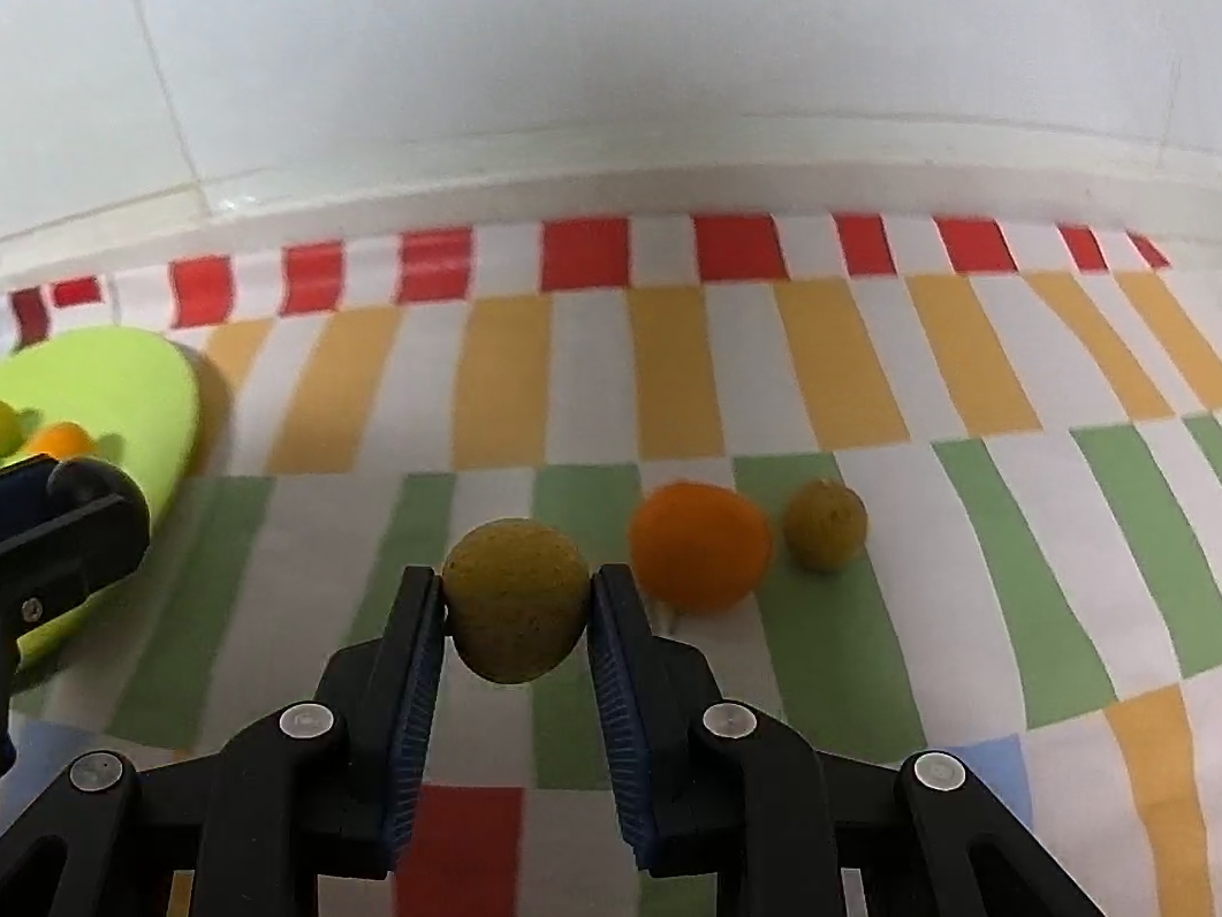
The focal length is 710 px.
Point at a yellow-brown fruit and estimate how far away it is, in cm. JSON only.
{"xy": [514, 598], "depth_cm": 11.1}
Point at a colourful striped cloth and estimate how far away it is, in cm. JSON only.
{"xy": [851, 354], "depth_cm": 27.2}
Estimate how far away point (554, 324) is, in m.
0.313
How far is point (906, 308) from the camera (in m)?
0.289
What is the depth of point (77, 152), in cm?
33.6
